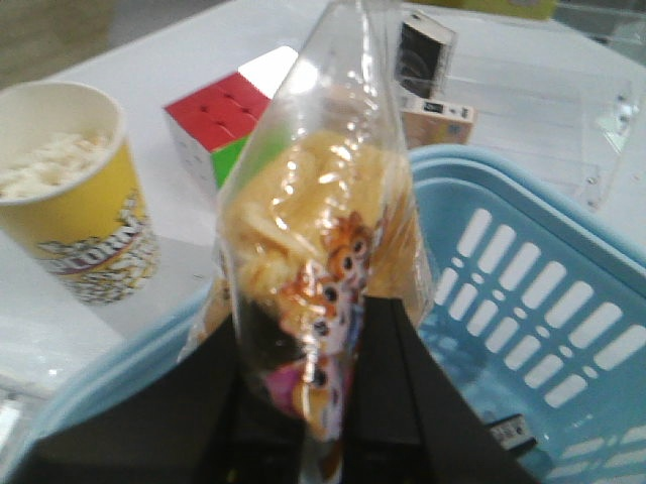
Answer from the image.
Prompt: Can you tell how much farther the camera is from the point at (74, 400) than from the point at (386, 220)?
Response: about 0.104 m

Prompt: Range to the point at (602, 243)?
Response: about 0.278 m

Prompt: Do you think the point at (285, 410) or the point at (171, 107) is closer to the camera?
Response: the point at (285, 410)

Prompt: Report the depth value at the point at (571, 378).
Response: about 0.360 m

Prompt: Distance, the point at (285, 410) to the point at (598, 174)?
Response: about 0.566 m

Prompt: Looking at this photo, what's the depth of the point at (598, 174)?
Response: about 0.547 m

